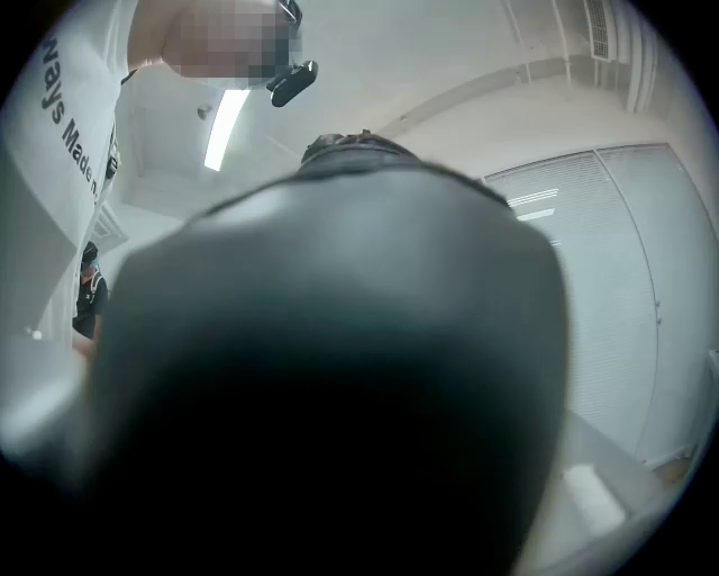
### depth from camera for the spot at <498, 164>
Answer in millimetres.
It's 1103 millimetres away.

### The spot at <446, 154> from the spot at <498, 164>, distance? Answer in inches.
About 23.8 inches, straight-line.

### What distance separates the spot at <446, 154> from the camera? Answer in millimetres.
Around 1492 millimetres.

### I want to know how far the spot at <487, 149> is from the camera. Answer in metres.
Depth: 1.176 metres.

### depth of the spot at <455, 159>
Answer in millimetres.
I'd estimate 1415 millimetres.

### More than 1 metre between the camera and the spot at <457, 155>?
Yes.

